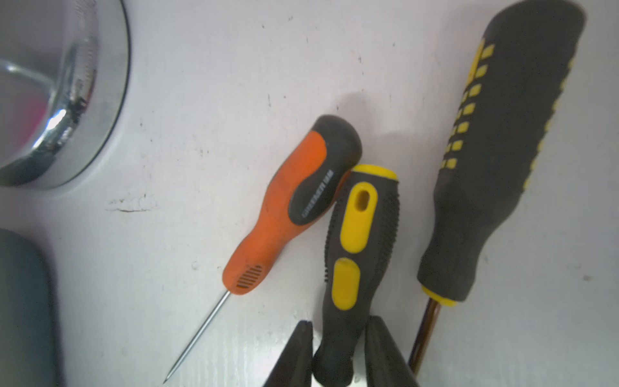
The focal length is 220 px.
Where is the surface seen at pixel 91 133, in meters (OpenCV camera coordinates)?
(-0.135, -0.036, 0.125)

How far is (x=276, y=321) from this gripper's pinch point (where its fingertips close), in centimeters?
2.8

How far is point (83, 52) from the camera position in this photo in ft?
0.378

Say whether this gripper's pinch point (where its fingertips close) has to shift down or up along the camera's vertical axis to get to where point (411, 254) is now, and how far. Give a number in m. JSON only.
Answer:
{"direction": "up", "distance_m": 0.029}

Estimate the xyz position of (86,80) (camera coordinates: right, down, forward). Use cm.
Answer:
(-12.8, -6.1, 11.6)

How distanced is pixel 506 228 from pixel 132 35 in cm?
21.8

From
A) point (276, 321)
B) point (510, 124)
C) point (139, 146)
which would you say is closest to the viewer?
point (510, 124)

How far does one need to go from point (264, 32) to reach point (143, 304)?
0.520 feet

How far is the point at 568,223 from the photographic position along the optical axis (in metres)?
0.080

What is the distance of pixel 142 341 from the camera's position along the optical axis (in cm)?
12.6

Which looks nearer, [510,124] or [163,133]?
[510,124]

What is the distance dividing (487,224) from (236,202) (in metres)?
0.108

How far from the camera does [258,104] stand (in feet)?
0.366

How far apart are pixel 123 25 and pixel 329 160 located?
5.80 inches

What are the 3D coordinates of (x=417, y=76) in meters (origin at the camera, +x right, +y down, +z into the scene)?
(0.040, -0.050, 0.093)

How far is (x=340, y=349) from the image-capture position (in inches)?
3.04

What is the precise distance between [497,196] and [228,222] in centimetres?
11.5

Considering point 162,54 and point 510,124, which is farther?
point 162,54

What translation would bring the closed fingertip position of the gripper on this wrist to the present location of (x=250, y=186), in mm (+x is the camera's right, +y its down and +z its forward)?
(-39, -58, 17)

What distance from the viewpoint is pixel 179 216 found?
0.122 meters

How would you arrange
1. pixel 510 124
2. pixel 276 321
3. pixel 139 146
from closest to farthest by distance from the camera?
pixel 510 124
pixel 276 321
pixel 139 146

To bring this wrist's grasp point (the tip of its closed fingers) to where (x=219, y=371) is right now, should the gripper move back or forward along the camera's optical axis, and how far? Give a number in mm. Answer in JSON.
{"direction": "forward", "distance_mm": 20}

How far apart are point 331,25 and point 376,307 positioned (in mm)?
124

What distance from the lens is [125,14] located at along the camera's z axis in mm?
131

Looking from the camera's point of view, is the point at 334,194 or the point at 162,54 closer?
the point at 334,194

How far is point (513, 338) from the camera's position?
8.3 centimetres

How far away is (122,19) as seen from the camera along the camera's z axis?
4.84 inches
